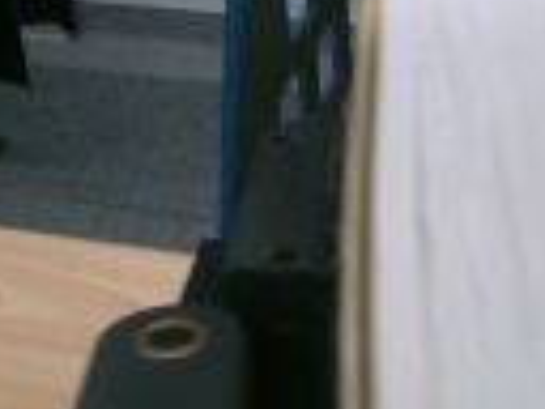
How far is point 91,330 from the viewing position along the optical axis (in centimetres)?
36.1

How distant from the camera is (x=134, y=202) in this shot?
5.091 feet

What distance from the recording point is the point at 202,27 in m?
1.872

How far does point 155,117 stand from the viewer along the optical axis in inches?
69.35

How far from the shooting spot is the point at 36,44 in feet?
6.594

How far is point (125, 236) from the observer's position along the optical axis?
1.478m
